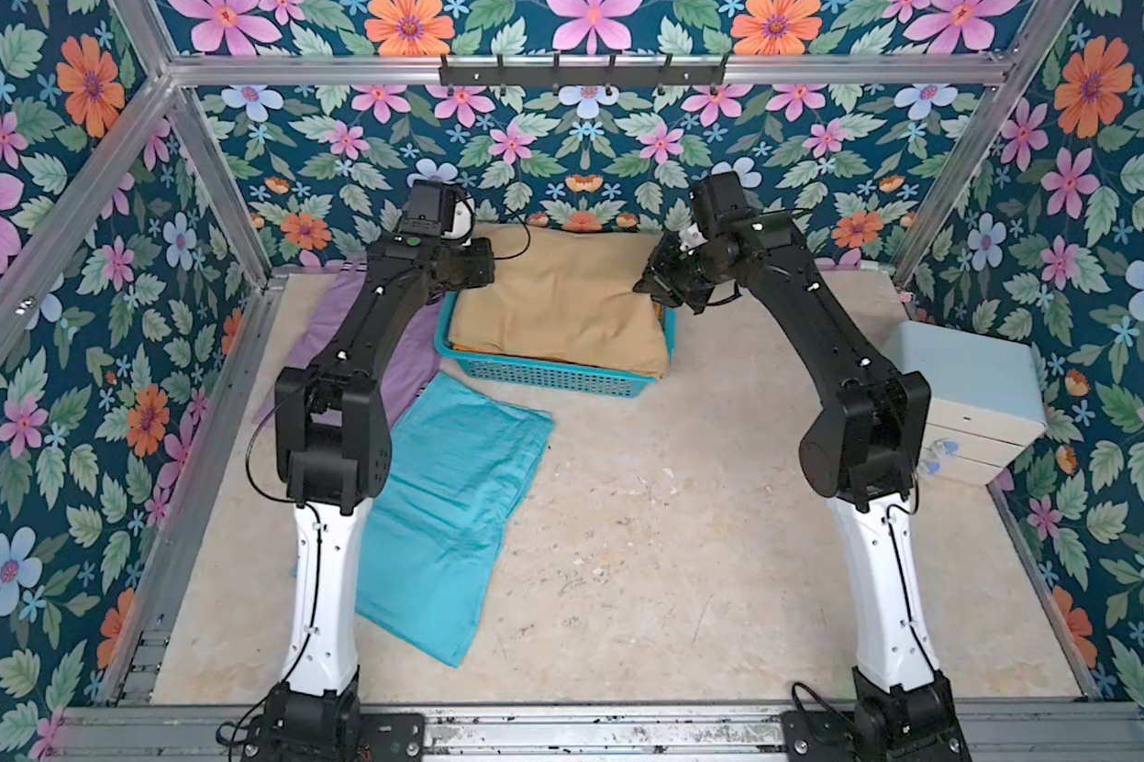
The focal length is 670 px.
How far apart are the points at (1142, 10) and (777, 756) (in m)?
0.942
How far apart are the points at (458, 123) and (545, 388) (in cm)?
43.3
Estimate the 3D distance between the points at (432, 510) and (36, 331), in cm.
50.7
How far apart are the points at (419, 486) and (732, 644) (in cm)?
45.3
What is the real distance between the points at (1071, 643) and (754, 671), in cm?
43.3
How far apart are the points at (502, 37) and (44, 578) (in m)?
0.873
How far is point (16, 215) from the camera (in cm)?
71.8
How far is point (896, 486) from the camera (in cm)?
64.4
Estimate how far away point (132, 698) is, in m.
0.811
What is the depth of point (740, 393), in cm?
106.7
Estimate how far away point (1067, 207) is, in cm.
88.6
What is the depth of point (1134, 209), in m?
0.784
